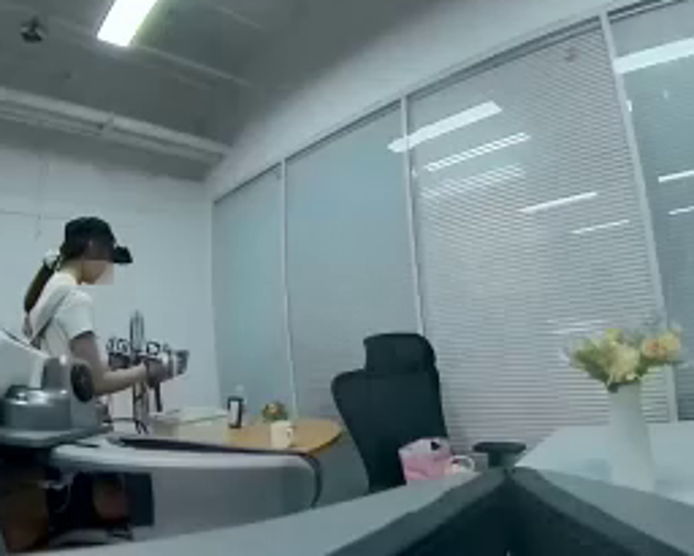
Query: Depth-wise, which is further back, point (356, 169) or point (264, 267)?
Result: Point (264, 267).
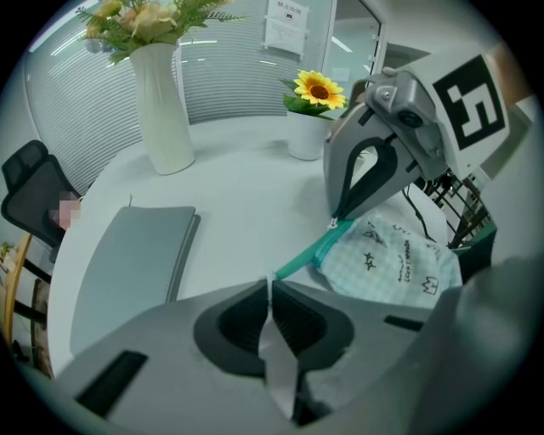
Query: Depth-wise, which is further back, point (169, 138) or point (184, 162)?
Result: Point (184, 162).
